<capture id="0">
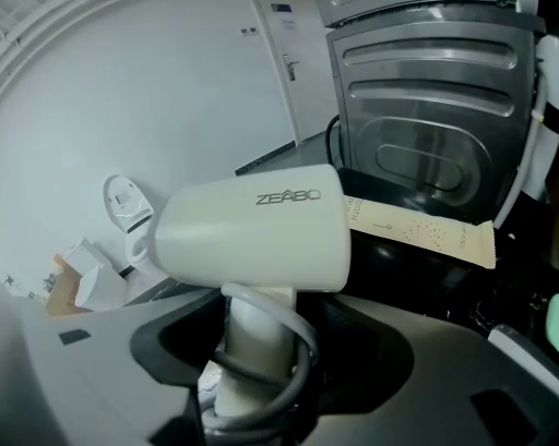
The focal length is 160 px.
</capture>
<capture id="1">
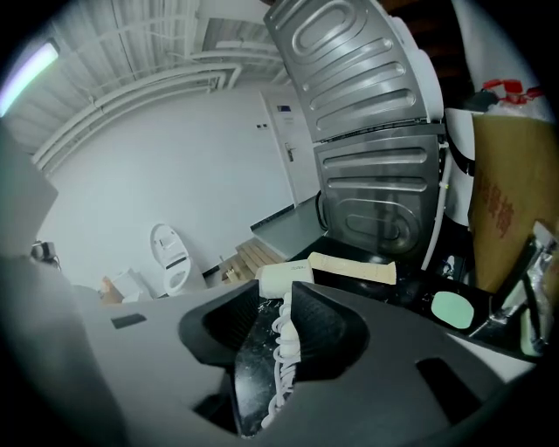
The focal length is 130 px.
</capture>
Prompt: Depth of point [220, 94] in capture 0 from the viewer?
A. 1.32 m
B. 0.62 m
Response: A. 1.32 m

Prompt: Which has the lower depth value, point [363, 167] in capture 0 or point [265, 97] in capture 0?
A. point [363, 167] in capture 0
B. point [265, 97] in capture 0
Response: A. point [363, 167] in capture 0

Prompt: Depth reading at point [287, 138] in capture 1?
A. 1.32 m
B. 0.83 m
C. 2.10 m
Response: C. 2.10 m

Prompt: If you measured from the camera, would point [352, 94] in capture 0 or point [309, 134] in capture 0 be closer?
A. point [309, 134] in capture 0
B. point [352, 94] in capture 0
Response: B. point [352, 94] in capture 0

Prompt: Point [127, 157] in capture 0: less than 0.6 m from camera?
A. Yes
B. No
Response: B. No

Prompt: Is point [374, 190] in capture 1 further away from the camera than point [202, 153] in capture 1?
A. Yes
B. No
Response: B. No

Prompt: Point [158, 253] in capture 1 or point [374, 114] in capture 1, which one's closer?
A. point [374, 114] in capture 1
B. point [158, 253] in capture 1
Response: A. point [374, 114] in capture 1

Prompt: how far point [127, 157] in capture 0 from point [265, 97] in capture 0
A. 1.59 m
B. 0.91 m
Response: A. 1.59 m

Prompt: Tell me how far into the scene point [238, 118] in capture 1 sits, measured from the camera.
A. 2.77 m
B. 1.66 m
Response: B. 1.66 m

